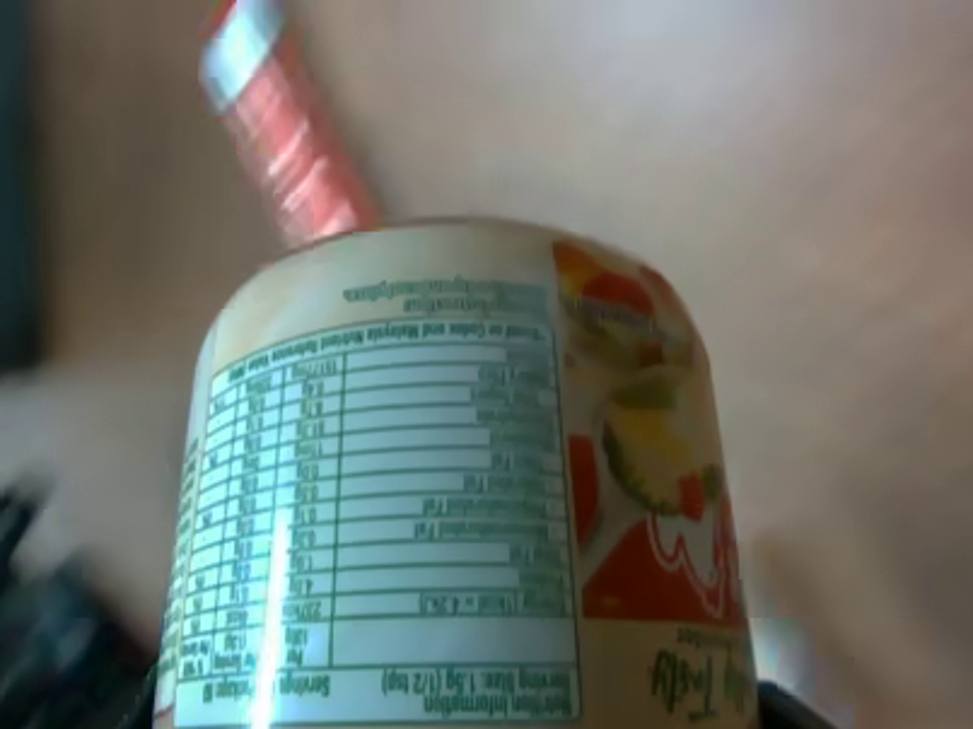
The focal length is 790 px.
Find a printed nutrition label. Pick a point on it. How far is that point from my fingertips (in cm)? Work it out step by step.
Where the fingertips would meet: pixel (458, 720), depth ≈ 9.5 cm
Printed nutrition label: pixel (457, 505), depth ≈ 7.0 cm
Ahead = object depth - fingertip depth = 7.0 - 9.5 = -2.5 cm
Right of the fingertips ≈ 0.0 cm
Down from the fingertips ≈ -2.8 cm
Distance = √(ahead² + right² + down²) = √((-2.5)² + 0.0² + (-2.8)²) = 3.8 cm
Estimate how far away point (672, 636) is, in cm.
7.1
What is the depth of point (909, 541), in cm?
16.7
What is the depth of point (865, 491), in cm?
17.0
